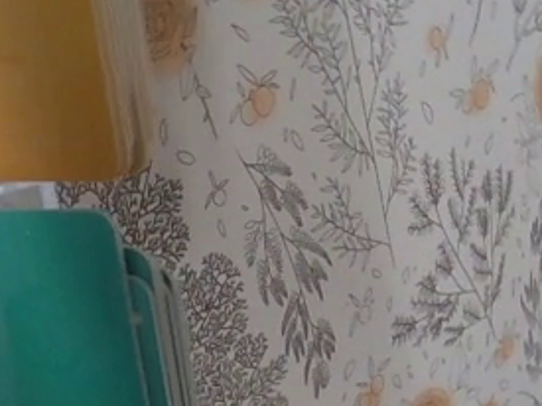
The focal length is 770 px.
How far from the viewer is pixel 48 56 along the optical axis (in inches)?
3.68

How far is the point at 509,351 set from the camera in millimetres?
416

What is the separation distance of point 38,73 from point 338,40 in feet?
0.680

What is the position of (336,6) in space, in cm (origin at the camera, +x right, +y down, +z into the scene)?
(2.2, -6.9, 28.8)

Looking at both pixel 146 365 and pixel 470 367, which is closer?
pixel 146 365

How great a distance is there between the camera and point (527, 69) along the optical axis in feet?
1.257

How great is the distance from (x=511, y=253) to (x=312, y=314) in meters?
0.144

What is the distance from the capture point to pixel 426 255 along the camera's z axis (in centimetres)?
35.0

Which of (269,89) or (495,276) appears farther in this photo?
(495,276)

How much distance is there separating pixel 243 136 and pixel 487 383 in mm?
221

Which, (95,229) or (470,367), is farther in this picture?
(470,367)

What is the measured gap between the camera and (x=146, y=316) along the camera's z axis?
0.329 ft

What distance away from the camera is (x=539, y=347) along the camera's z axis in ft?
1.438

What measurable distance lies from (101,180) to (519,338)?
0.368 m

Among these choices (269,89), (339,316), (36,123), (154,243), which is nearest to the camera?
(36,123)

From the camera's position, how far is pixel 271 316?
11.29 inches

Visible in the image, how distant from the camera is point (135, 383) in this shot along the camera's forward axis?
10.4 cm

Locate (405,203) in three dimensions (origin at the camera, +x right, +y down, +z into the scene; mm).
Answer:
(56, 1, 334)

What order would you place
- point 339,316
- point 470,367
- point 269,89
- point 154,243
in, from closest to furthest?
point 154,243, point 269,89, point 339,316, point 470,367

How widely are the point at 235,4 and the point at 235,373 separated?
0.128m

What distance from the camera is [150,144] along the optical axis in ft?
0.324

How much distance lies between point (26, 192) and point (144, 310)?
0.075ft

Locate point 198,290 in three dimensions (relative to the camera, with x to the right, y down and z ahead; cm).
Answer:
(-2.5, 3.0, 26.1)
